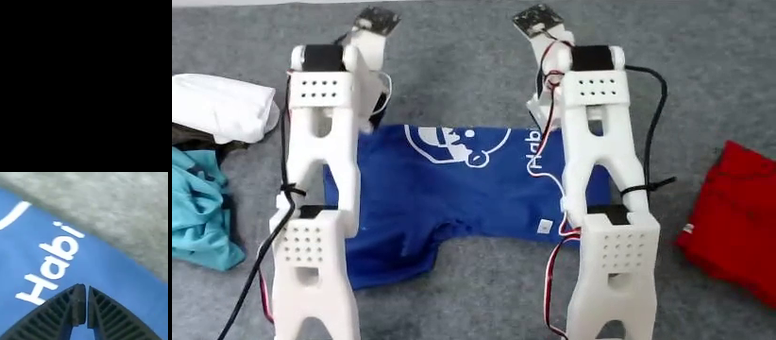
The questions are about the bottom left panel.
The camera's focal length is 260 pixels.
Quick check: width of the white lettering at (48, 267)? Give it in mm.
15 mm

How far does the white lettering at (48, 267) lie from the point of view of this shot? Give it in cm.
It's about 16.6 cm away.

